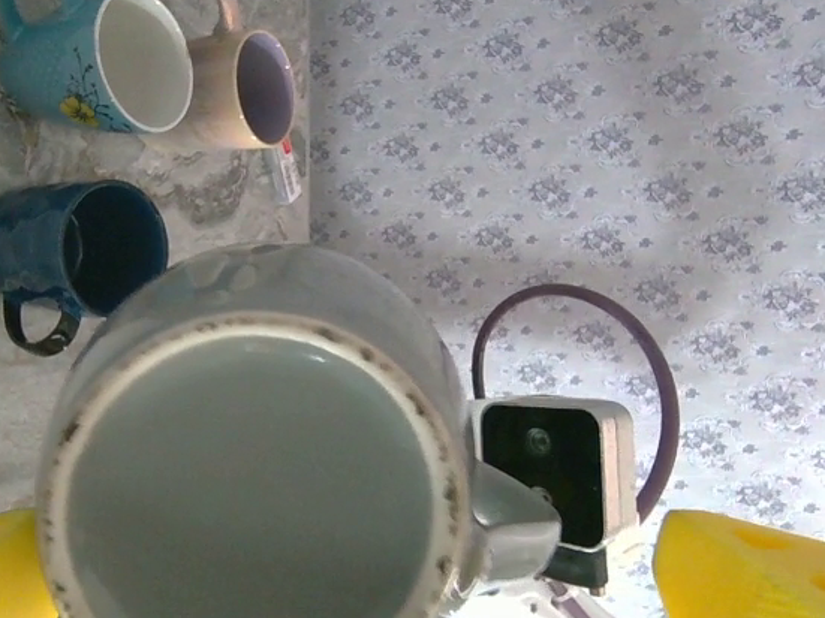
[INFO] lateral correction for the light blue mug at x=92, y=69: Left
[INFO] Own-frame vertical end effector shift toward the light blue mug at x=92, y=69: Up
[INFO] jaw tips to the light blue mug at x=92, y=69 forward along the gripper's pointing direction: 28.8 cm
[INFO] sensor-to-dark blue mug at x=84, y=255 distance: 42.9 cm
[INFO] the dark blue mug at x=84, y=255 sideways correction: 20.2 cm to the left
